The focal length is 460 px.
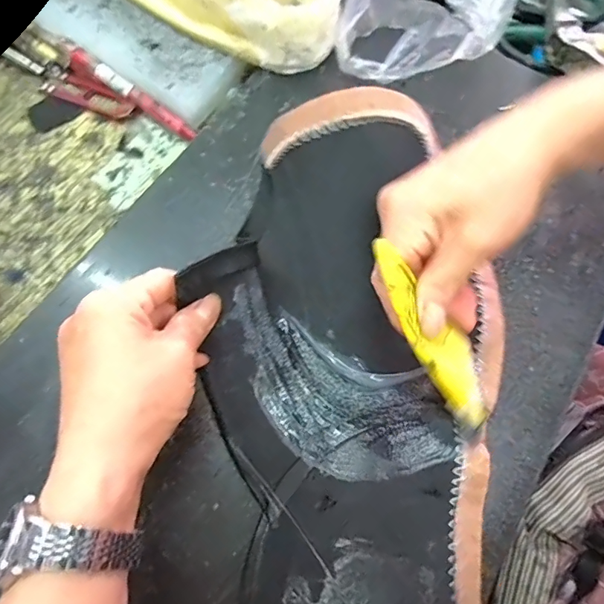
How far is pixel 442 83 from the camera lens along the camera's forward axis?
0.363 metres

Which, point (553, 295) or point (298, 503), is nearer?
point (298, 503)

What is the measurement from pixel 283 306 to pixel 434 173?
126mm

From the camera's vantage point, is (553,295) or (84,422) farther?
(553,295)

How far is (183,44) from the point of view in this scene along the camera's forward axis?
363 mm

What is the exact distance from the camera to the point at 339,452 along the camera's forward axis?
10.16 inches

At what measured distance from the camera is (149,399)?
19.6 cm

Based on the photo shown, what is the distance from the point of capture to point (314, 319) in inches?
11.16

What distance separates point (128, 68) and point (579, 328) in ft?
1.232

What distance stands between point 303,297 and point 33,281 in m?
0.191

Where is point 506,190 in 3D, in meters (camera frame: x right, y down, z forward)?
(0.095, -0.051, 0.214)

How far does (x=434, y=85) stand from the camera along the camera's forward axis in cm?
36.3

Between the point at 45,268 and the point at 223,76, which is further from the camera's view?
the point at 223,76

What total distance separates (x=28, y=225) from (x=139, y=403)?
0.220m

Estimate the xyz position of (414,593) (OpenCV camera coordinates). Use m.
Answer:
(0.056, 0.144, 0.229)

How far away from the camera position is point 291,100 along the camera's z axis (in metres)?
0.356

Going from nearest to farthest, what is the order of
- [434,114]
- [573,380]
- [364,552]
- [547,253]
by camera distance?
[364,552], [573,380], [547,253], [434,114]

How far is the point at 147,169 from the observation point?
0.360 metres

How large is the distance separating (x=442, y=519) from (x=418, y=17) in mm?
381

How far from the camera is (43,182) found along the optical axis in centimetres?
35.1

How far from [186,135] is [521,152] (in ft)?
0.830

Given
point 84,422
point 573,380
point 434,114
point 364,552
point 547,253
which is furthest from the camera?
point 434,114

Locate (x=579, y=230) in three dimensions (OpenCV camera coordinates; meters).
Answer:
(0.197, -0.050, 0.329)
